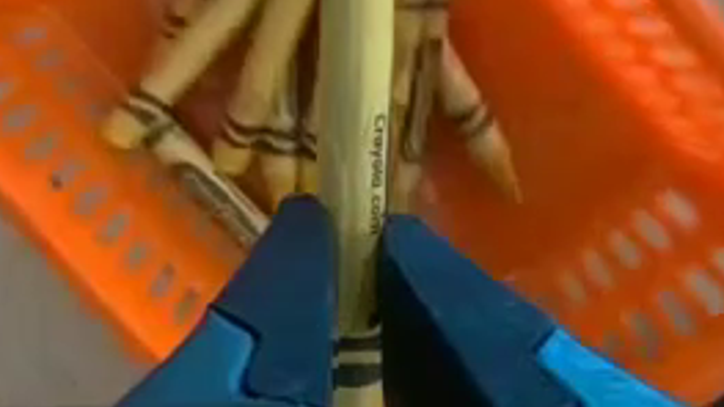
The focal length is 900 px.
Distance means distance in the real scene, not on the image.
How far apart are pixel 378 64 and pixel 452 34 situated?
9.8cm

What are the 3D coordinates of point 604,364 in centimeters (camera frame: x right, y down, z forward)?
(1.9, 1.2, 7.4)

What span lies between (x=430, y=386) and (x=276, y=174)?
12.5cm

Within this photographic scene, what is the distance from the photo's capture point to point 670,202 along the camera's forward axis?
19.9cm

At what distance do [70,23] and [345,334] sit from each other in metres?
0.13

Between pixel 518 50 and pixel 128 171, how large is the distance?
0.293 ft

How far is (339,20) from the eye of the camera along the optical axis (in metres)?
0.10

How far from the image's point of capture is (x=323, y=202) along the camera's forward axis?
0.11 meters

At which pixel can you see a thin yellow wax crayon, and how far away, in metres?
(353, 9), 0.101 metres

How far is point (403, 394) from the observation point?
0.09 metres

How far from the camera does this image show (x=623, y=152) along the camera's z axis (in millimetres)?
205

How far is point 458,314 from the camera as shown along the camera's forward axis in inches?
3.14

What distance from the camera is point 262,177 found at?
0.20 metres

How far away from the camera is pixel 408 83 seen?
7.45 inches

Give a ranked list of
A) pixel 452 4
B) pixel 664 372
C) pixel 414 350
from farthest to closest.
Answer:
pixel 452 4 → pixel 664 372 → pixel 414 350

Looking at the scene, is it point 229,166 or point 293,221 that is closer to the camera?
point 293,221

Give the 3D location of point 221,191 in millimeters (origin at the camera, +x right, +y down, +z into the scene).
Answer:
(-32, -3, 201)

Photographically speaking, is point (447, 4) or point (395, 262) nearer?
point (395, 262)
